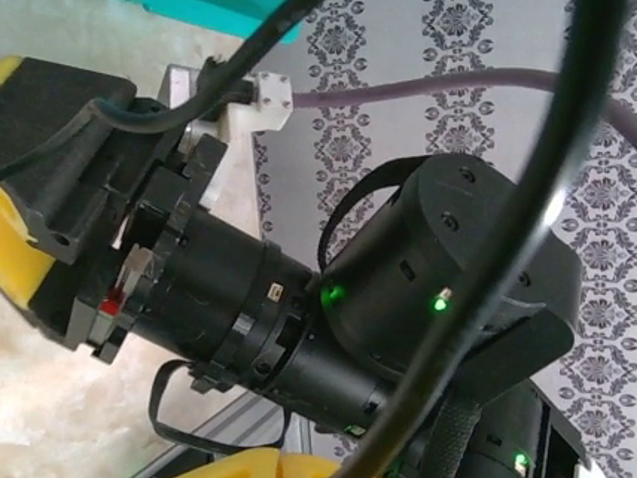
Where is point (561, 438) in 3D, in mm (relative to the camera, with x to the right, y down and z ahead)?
(104, 86, 254)

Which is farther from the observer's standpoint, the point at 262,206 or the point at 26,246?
the point at 262,206

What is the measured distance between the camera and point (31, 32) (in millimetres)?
386

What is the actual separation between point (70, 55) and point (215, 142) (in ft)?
0.90

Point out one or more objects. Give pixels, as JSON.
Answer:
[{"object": "dark cable", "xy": [590, 24]}]

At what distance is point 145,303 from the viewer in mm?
196

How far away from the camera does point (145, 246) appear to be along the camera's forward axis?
200 mm

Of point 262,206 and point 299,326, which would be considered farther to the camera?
point 262,206

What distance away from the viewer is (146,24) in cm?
48.8

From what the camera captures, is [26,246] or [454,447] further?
[26,246]

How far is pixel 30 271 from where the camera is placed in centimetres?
23.2

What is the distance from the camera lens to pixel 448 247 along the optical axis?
6.47 inches

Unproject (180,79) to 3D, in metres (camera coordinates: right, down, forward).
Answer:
(-0.058, -0.066, 0.244)

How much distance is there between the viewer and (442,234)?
167mm

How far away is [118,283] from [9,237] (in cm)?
6.9

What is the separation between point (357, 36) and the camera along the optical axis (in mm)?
655

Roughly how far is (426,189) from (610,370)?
1.719 ft

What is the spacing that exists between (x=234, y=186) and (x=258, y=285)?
1.345 feet
